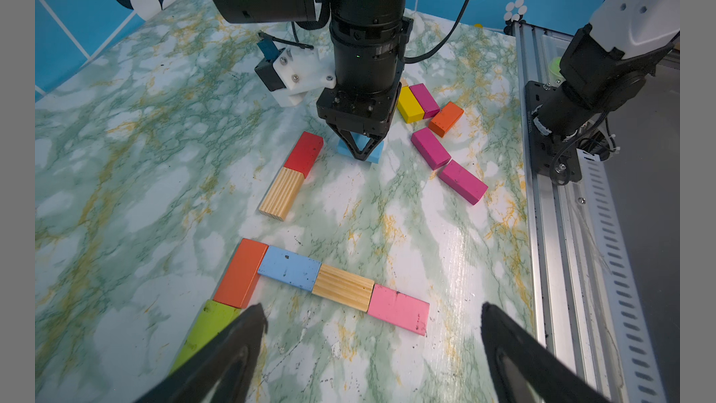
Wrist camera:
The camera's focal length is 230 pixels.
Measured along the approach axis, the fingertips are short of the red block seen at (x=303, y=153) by 23.0cm.
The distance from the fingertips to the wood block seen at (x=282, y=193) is 21.2cm.
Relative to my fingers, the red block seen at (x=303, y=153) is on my left.
